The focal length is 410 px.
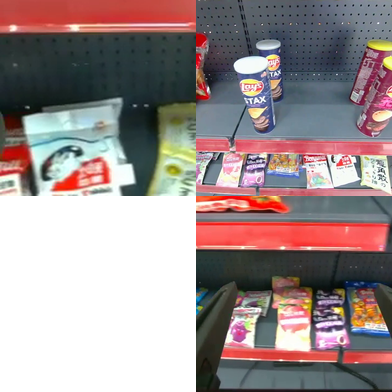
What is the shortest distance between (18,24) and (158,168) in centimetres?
41.8

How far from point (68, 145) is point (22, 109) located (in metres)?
0.16

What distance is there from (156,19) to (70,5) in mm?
55

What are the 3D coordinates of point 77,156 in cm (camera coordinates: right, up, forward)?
(-3.0, -9.1, 62.2)

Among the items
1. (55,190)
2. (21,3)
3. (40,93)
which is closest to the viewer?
(21,3)

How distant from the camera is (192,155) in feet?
2.11

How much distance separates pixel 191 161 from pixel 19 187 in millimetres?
266

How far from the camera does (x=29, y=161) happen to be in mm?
631

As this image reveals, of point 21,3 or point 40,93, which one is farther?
point 40,93

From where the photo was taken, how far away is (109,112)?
0.67 meters

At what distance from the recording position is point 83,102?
2.453ft

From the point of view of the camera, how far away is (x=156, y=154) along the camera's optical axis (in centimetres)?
67.1

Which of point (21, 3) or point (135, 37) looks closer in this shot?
point (21, 3)

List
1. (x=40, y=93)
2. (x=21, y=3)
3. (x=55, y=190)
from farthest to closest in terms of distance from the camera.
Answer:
(x=40, y=93) → (x=55, y=190) → (x=21, y=3)

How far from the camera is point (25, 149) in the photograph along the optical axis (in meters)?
0.65

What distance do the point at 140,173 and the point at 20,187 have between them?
187 millimetres

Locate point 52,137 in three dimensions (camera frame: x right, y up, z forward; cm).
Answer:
(-7.0, -6.3, 64.7)

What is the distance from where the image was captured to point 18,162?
625 millimetres

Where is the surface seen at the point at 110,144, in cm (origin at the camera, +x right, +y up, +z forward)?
(2.1, -7.4, 63.3)

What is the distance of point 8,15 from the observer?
0.27 meters

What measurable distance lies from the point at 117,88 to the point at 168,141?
0.437 feet

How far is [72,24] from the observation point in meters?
0.27
